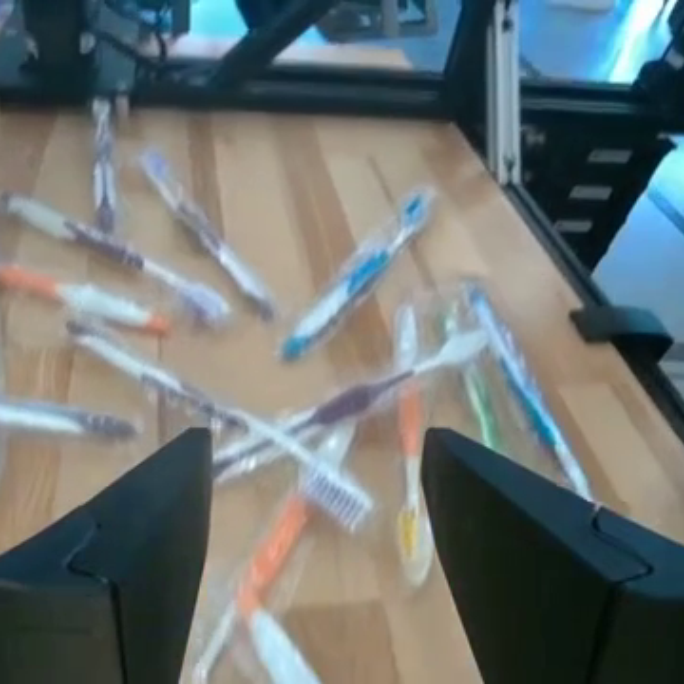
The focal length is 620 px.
The left-right offset of the orange-and-white toothbrush located at <278, 654> with respect to the end effector is 0.008 m left.
The forward distance from the fingertips along the tool axis to the orange-and-white toothbrush located at <278, 654> is 0.074 m.
In the wrist view, the vertical jog that puts the tool tip in line with the orange-and-white toothbrush located at <278, 654> is 0.125 m down.
